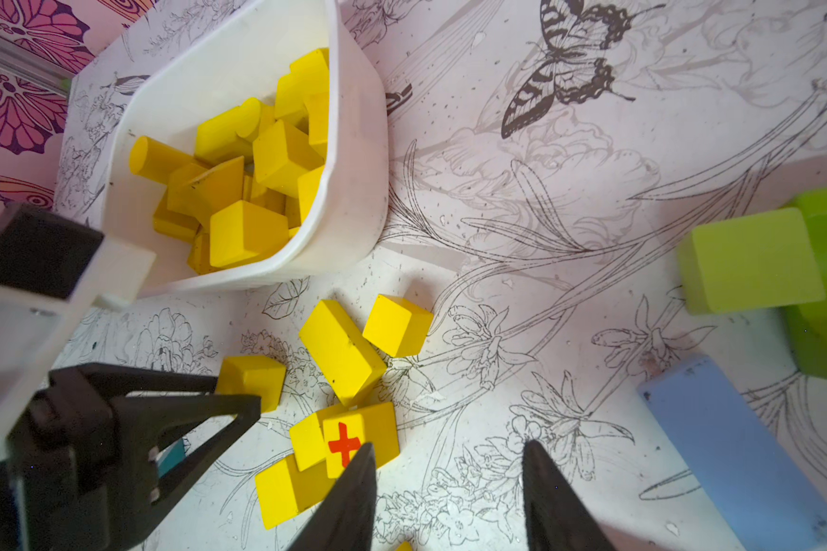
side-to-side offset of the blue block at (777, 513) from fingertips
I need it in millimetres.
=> Approximately 111 mm to the right.
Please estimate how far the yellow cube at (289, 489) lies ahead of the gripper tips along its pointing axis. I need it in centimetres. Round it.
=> Still 5 cm.
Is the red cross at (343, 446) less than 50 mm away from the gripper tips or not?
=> No
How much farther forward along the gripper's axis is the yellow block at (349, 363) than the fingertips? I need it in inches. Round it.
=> I'd say 4 in.
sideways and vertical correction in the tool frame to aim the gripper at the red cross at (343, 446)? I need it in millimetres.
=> To line the gripper up with the red cross at (343, 446) in its own frame, it should move 56 mm to the left and 63 mm down.
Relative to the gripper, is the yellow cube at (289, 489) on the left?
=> Yes
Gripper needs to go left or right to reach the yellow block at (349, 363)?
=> Going by the photo, left.
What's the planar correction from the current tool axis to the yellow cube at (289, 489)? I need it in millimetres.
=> In the gripper's own frame, pointing the fingers straight at the yellow cube at (289, 489) calls for a shift of 90 mm to the left and 93 mm down.
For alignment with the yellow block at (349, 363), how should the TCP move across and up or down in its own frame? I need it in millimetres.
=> It's 60 mm to the left and 42 mm down in the gripper's frame.
